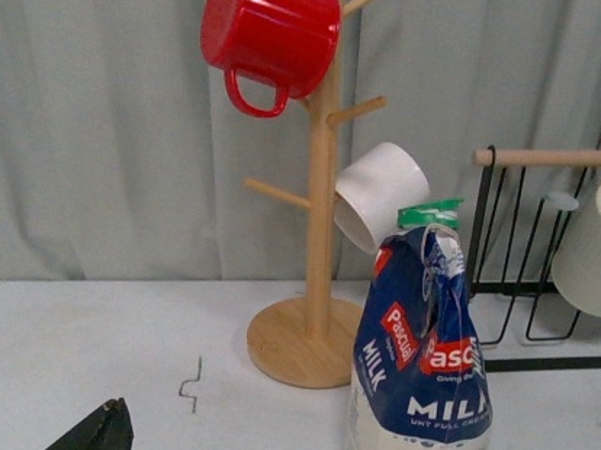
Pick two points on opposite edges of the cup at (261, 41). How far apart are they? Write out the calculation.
True size ≈ 8.8 cm
Edge pixels: (202, 22), (329, 63)
Size in pixels = √((329 − 202)² + (63 − 22)²) = 133 px
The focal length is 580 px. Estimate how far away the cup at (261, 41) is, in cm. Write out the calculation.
Distance from the camera = focal length × true size / size in pixels = 580 × 8.8 / 133 = 38.4 cm
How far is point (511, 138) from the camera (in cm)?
54.5
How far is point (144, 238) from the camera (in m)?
0.584
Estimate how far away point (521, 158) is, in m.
0.474
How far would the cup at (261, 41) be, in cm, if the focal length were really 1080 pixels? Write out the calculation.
Distance from the camera = focal length × true size / size in pixels = 1080 × 8.8 / 133 = 71.5 cm
